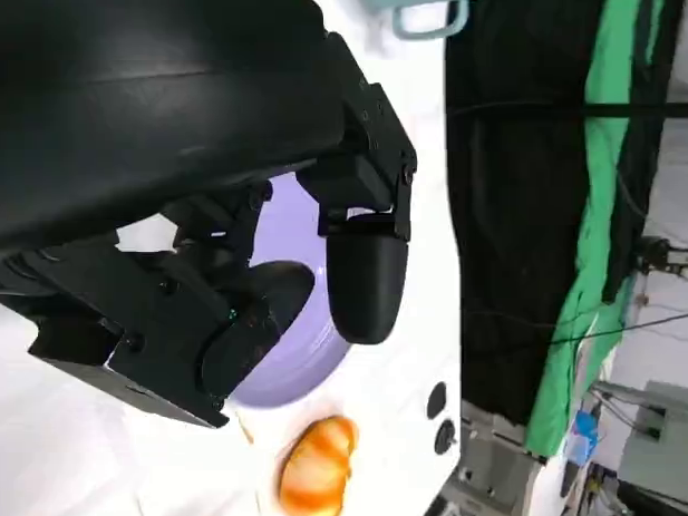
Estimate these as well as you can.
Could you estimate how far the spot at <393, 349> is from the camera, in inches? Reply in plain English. Roughly 20.8 in from the viewpoint.
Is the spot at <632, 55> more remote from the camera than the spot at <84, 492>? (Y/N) Y
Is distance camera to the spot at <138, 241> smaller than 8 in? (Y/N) N
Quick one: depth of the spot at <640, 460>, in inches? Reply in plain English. Roughly 45.9 in from the viewpoint.
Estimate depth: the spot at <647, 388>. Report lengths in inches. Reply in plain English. Roughly 55.4 in from the viewpoint.
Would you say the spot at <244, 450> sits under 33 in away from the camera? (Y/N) Y
